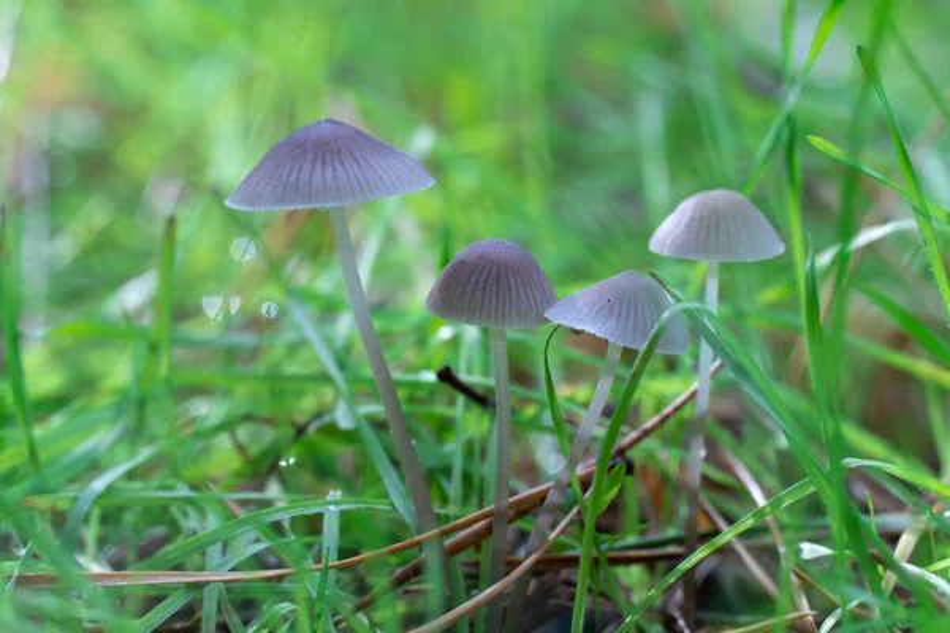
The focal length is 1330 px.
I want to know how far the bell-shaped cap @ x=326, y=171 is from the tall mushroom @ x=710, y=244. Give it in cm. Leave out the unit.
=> 4.1
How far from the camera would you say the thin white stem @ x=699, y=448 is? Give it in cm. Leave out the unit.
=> 15.3
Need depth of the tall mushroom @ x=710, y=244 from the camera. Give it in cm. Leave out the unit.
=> 14.2
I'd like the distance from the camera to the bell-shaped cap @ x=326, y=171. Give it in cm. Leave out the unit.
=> 13.7
